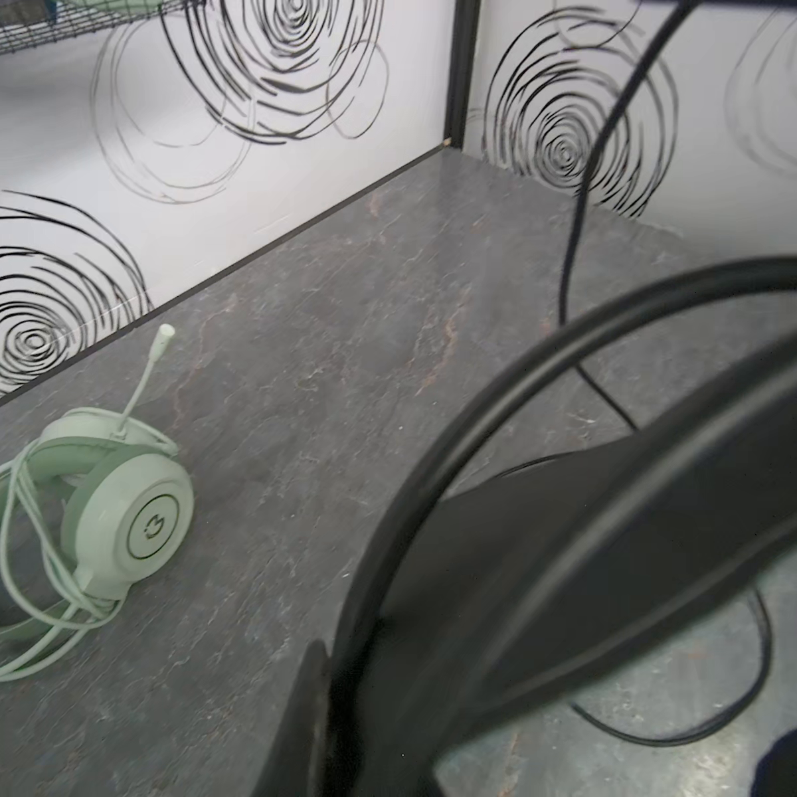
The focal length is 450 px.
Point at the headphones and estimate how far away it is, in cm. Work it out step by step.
Position in the image: (98, 460)
Endpoints: (13, 459), (126, 593)
Size in the image = sqrt((126 - 13)^2 + (593 - 459)^2) = 175 px
Actual size ≈ 13.8 cm
Depth = focal length * actual size / size in the image = 450 * 13.8 / 175 = 35.5 cm
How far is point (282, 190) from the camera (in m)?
0.67
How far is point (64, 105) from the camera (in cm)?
45.7
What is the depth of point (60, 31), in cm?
31.3
